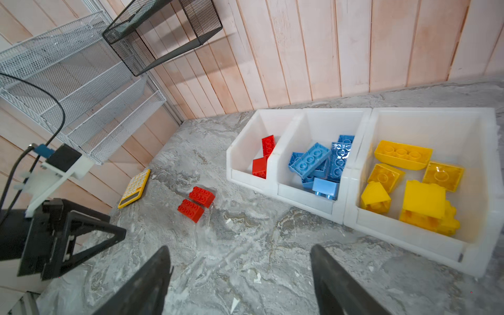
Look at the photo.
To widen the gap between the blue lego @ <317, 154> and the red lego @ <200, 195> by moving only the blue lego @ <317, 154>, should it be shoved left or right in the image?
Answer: right
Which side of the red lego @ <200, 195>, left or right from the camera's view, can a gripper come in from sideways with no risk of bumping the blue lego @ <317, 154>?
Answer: left
